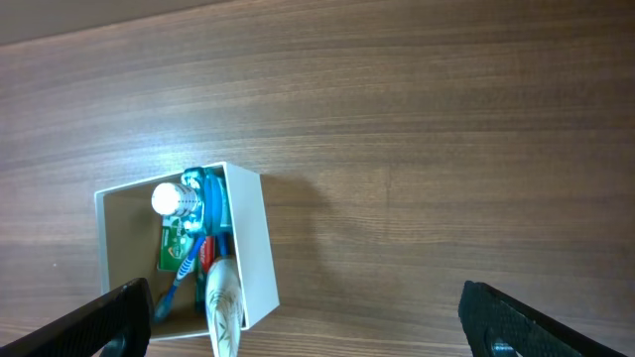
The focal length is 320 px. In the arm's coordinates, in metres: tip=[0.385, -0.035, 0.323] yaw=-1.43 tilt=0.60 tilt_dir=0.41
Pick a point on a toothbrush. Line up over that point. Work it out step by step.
Toothbrush: at (164, 305)
Going straight down, the gripper lands at: (361, 241)
Offset right in the image ≈ -0.275 m
Offset up in the image ≈ -0.095 m
Image right, in the arm's axes = (cos(yaw), sin(yaw)) = (cos(-1.43), sin(-1.43)) = (0.140, -0.990)
Image up, in the arm's axes = (-sin(yaw), cos(yaw)) = (0.990, 0.140)
Move = offset right × image right + offset up × image up = -0.275 × (0.140, -0.990) + (-0.095) × (0.990, 0.140) = (-0.133, 0.259) m
Goal = tip + move = (0.385, -0.035) + (-0.133, 0.259) = (0.252, 0.224) m
Distance to move = √((-0.133)² + 0.259²) = 0.291 m
Lined up before moving (within 0.02 m)? 0.291 ≥ 0.02, so no
